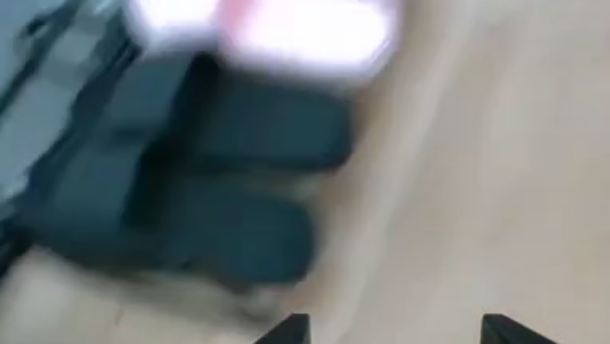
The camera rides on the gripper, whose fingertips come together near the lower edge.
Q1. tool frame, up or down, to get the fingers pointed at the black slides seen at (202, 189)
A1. Down

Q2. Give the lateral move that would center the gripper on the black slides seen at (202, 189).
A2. Left: 11.7 cm

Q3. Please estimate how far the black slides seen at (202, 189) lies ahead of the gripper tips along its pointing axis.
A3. 26.6 cm

